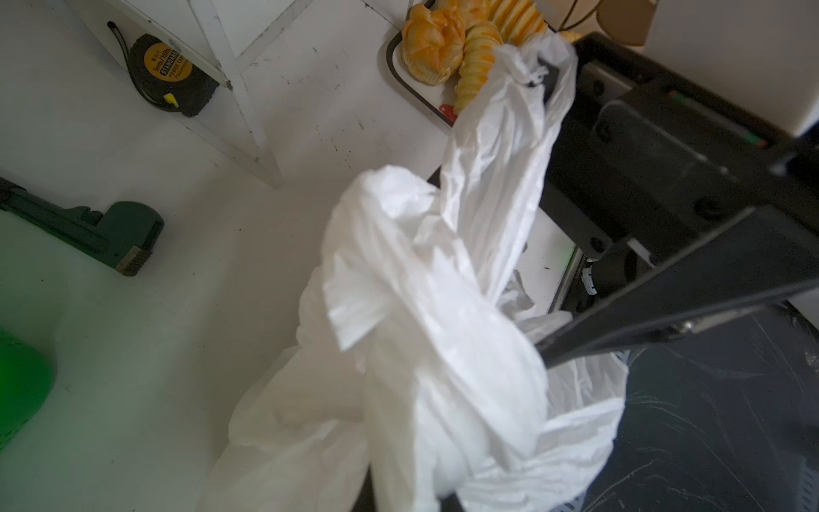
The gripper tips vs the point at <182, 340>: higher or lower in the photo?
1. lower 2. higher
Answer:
1
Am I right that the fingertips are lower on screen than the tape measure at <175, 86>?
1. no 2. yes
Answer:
2
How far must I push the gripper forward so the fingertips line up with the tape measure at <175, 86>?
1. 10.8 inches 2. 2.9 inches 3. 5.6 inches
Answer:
1
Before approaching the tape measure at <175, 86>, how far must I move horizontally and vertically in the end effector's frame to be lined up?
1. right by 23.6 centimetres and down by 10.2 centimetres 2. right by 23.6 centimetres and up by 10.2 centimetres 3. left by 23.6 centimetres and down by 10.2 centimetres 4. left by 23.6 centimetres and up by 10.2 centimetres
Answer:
4
